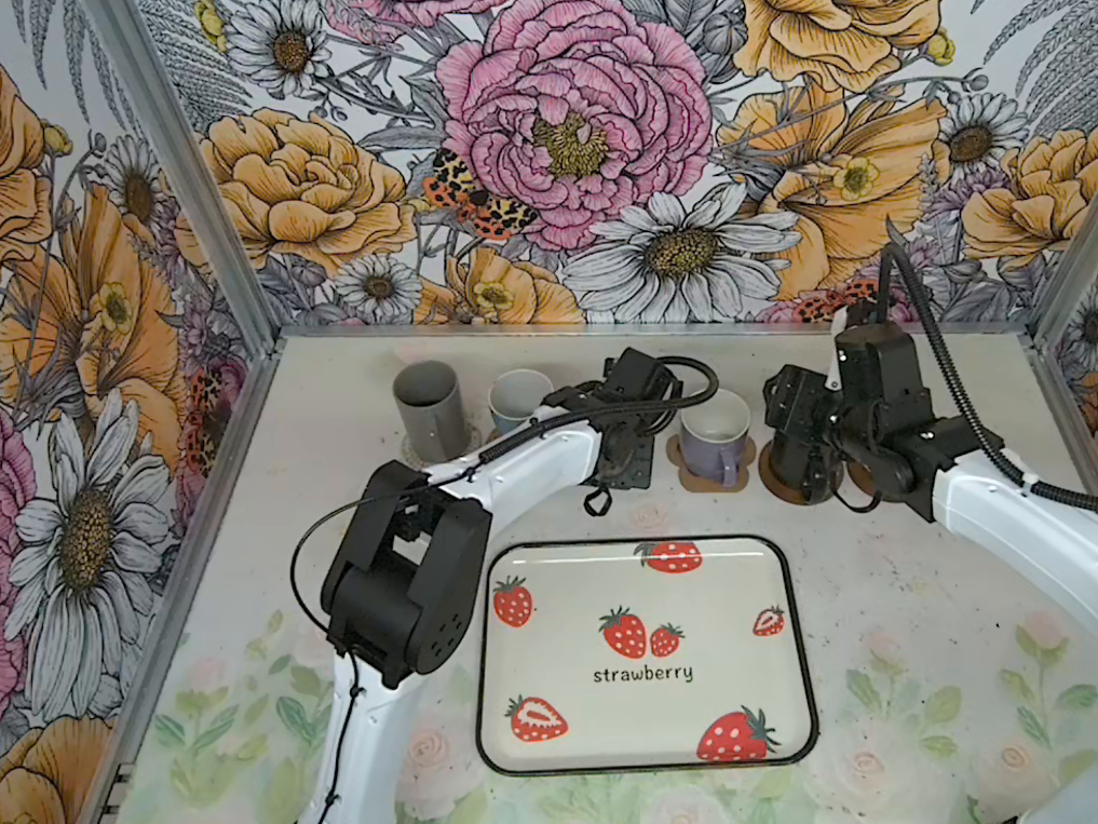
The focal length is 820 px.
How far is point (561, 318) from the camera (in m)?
1.277
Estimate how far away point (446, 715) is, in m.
0.865
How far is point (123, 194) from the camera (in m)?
0.946
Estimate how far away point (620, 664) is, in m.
0.903
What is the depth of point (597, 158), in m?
1.070
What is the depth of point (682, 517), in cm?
103.6
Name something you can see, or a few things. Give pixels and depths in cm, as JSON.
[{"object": "scratched brown wooden round coaster", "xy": [767, 459], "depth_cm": 107.5}]
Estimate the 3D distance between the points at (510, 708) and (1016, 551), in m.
0.544
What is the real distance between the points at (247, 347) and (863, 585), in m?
0.955
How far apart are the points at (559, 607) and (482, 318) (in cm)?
51.9
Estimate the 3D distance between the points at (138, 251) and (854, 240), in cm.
92.9
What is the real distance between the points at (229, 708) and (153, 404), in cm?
37.7
